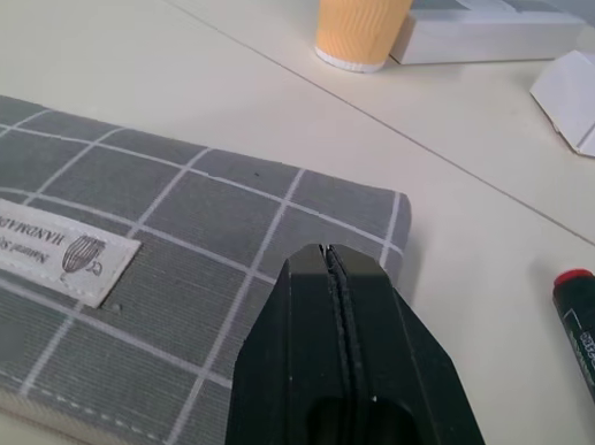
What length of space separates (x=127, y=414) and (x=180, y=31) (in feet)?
0.923

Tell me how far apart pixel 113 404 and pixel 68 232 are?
61 millimetres

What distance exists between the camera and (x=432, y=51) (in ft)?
1.159

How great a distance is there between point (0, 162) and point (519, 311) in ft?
0.692

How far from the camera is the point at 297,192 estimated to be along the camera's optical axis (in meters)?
0.184

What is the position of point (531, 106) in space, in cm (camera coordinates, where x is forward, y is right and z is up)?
(33.1, 16.7, 8.3)

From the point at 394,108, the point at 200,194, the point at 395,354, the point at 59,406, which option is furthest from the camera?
the point at 394,108

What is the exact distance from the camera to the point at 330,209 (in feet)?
0.591

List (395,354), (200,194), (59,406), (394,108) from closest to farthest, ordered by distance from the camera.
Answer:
1. (395,354)
2. (59,406)
3. (200,194)
4. (394,108)

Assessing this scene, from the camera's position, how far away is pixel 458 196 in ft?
0.772

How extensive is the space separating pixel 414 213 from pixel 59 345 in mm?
159

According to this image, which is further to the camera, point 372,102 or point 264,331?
point 372,102

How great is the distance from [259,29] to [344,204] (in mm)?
220

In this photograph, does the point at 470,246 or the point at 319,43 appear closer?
the point at 470,246

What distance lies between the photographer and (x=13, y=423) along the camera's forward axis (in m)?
0.115

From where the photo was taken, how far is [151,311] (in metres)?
0.132

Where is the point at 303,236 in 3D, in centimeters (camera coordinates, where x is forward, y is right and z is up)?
(16.3, 0.2, -0.5)

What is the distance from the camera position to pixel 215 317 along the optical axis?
0.443 ft

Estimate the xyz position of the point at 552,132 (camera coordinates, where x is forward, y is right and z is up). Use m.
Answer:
(0.307, 0.169, 0.059)

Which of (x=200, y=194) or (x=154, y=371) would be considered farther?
(x=200, y=194)

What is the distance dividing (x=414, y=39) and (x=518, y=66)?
4.25 inches

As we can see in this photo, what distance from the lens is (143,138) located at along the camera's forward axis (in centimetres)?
19.2

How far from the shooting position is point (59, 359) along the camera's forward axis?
118mm
